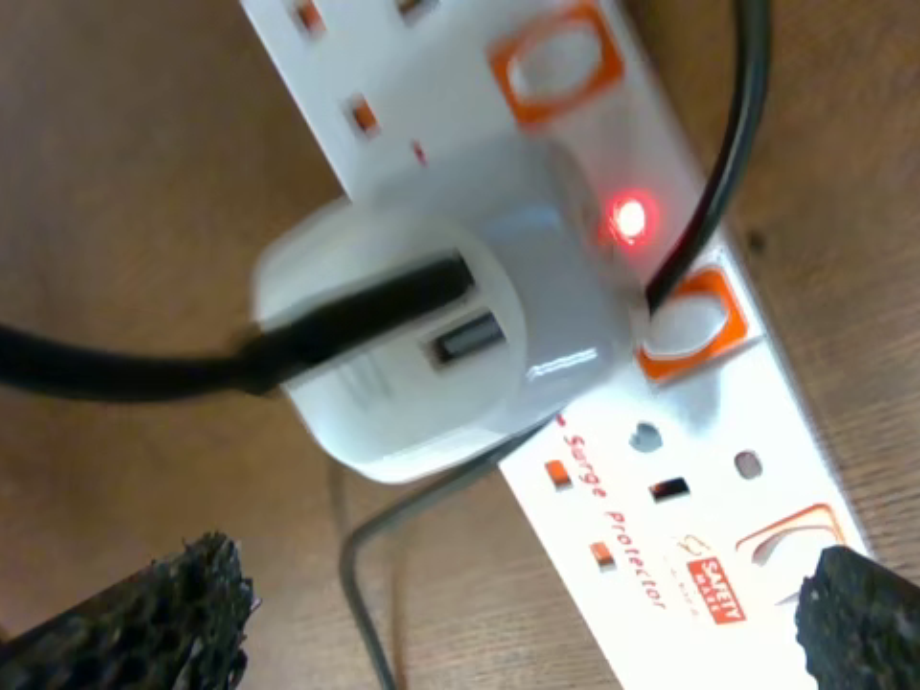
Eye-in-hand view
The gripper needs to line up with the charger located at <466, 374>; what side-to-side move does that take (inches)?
0.4 in to the left
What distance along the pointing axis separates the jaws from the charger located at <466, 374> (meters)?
0.015 m
